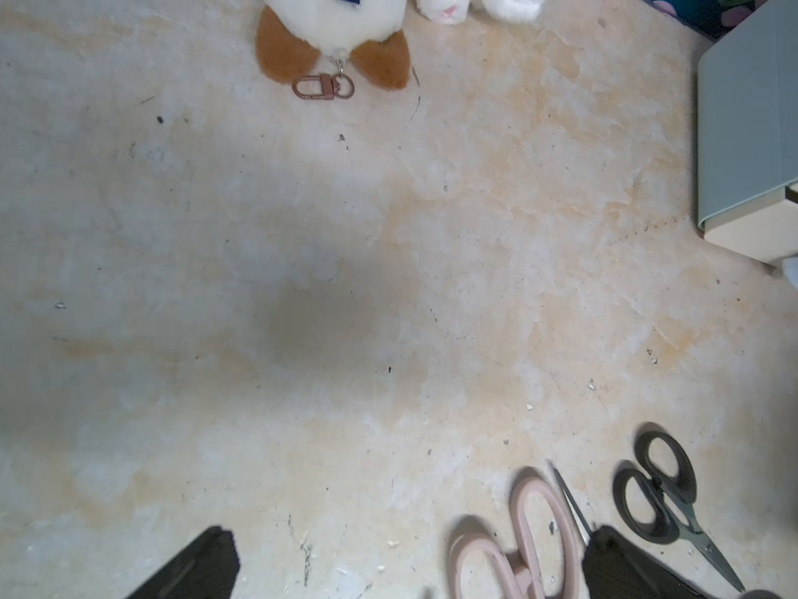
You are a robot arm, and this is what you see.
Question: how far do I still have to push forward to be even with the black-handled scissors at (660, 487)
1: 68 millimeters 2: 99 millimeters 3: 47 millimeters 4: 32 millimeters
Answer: 2: 99 millimeters

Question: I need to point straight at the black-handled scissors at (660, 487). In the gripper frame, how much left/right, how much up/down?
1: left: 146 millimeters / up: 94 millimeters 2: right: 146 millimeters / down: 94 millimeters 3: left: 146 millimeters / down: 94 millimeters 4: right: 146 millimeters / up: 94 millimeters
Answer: 2: right: 146 millimeters / down: 94 millimeters

